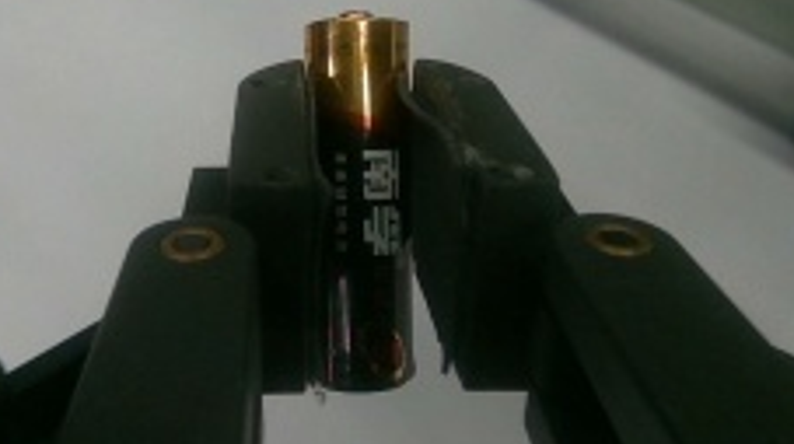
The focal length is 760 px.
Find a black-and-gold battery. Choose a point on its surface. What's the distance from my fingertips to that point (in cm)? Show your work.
Where the fingertips would meet: pixel (363, 187), depth ≈ 11.2 cm
Black-and-gold battery: pixel (351, 43), depth ≈ 9.6 cm
Forward = object depth - fingertip depth = 9.6 - 11.2 = -1.6 cm
Right of the fingertips ≈ -0.3 cm
Down from the fingertips ≈ -1.9 cm
Straight-line distance = √(forward² + right² + down²) = √((-1.6)² + (-0.3)² + (-1.9)²) = 2.5 cm
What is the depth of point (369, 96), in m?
0.096
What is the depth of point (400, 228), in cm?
9.7
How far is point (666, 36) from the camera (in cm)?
14.8
